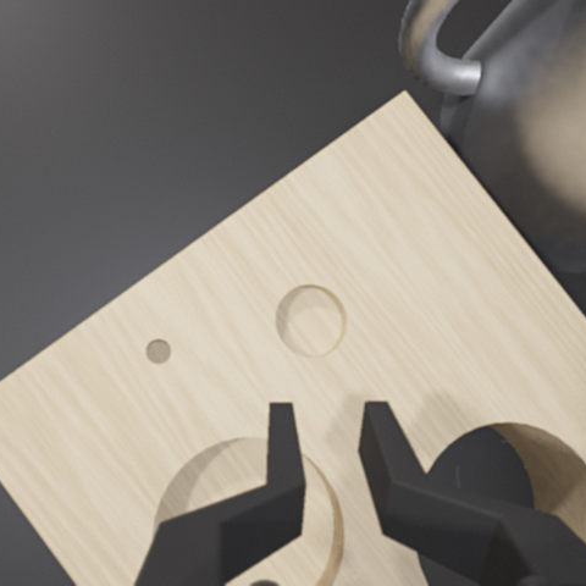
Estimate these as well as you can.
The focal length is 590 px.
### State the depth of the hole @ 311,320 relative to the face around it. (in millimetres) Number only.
5

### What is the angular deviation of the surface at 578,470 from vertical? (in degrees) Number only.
0

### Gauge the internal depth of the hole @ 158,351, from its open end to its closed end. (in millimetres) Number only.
8

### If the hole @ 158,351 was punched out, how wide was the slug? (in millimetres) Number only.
6

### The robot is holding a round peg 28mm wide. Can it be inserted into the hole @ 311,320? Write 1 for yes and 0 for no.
0

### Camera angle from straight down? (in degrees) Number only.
15

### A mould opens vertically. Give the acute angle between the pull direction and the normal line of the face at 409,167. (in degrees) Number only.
0

